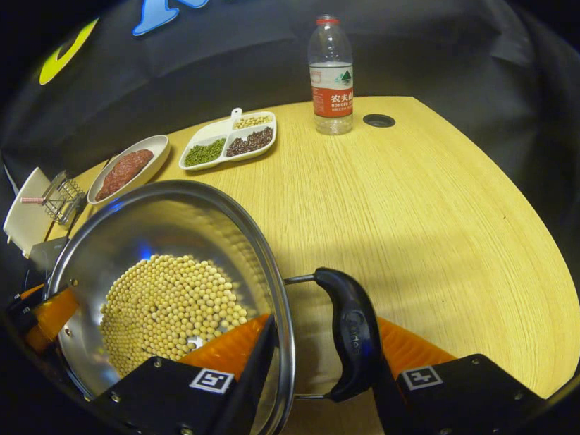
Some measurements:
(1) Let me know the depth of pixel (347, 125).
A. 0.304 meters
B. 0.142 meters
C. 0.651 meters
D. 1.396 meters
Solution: A
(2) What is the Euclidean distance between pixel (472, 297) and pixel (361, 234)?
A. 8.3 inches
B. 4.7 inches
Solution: B
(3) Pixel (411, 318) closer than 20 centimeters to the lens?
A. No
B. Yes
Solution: B
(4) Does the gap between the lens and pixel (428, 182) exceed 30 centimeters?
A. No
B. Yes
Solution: A
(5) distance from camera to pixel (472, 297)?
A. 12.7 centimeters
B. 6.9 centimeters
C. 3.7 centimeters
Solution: A
